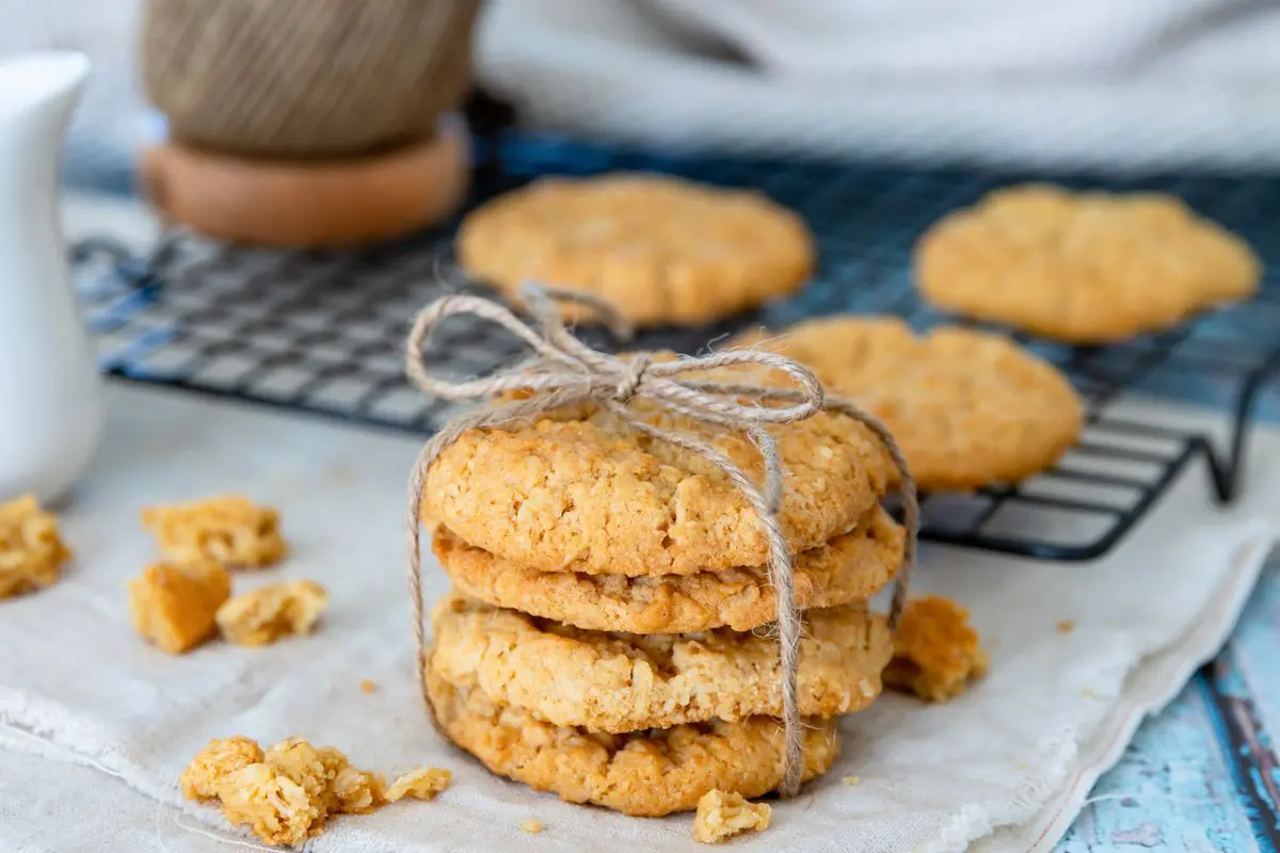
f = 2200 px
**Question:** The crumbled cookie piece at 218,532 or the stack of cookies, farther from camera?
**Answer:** the crumbled cookie piece

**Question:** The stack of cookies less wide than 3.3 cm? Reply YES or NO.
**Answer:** NO

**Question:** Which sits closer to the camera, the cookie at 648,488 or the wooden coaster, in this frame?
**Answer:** the cookie

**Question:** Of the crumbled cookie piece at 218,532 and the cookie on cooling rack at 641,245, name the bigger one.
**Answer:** the cookie on cooling rack

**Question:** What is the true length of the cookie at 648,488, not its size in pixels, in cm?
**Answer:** 7.1 cm

